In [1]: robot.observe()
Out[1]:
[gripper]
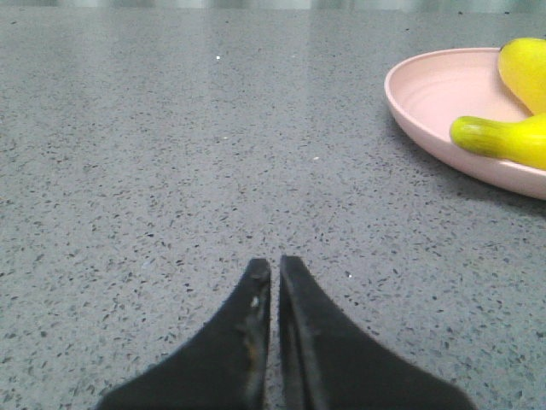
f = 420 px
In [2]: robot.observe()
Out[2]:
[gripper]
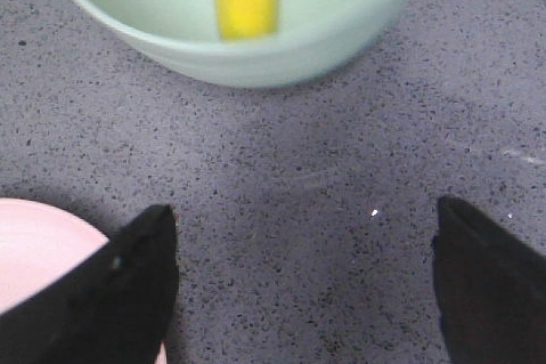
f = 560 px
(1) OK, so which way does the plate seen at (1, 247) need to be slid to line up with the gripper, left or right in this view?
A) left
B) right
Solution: B
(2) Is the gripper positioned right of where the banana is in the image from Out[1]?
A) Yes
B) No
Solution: B
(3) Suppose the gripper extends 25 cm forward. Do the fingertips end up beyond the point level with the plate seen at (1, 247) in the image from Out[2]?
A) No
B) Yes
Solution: B
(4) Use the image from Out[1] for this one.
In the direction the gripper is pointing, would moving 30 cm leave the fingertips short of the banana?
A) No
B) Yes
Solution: A
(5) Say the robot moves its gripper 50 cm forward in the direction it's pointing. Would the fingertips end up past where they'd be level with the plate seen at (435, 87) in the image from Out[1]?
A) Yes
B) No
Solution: A
